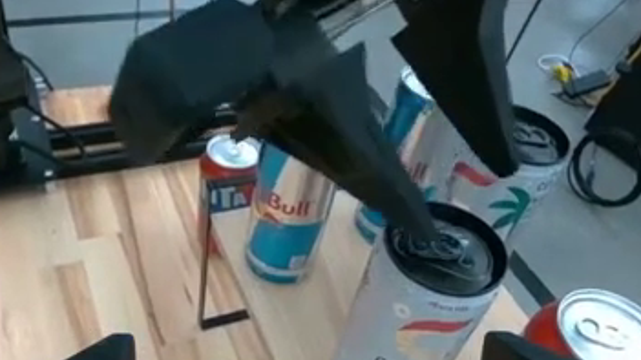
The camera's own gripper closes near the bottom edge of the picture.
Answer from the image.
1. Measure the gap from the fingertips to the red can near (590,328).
roughly 8.8 inches
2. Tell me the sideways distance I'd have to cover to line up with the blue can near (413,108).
Should be 3.5 inches to the right.
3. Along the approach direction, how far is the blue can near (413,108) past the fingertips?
It's 11.5 inches.
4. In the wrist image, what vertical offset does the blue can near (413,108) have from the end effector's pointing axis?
Should be 0.4 inches up.
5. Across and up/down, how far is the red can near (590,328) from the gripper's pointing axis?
Move 5.7 inches to the right and 2.9 inches down.
